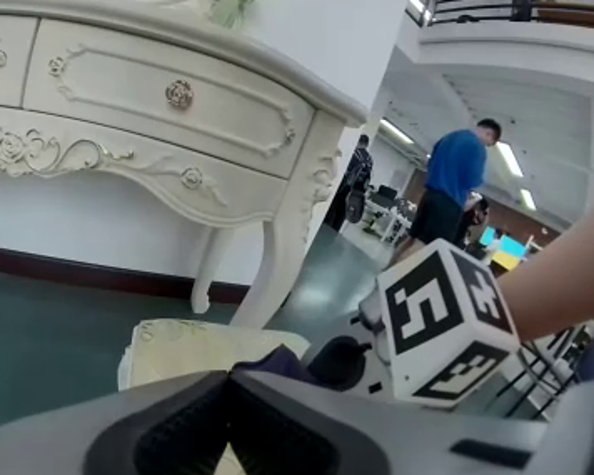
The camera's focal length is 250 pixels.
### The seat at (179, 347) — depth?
23.5 centimeters.

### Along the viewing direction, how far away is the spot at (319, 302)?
148.5 centimeters.

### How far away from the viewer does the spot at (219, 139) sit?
30.7 centimeters.

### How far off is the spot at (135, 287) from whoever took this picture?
78.1 centimeters.

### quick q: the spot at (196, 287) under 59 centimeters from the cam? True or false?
False.

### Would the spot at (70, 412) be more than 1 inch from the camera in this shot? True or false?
True.

